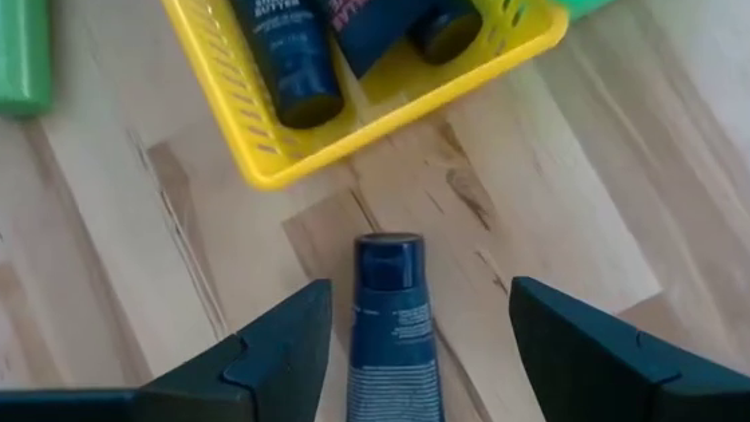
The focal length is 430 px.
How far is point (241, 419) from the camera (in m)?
0.054
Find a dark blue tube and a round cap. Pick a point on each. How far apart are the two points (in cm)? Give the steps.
Dark blue tube: at (395, 411), depth ≈ 17.6 cm
Round cap: at (389, 252), depth ≈ 16.3 cm
Offset in the image plane ≈ 6.6 cm
Depth offset = 17.6 - 16.3 = 1.3 cm
Total distance = sqrt(offset in the image plane^2 + depth offset^2) = sqrt(6.6^2 + 1.3^2) = 6.7 cm
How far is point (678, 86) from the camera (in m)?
0.180
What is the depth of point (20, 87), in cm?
19.6
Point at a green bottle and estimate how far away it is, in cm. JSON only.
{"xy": [2, 3], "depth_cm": 19.5}
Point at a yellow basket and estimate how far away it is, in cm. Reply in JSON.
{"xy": [407, 86], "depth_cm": 18.7}
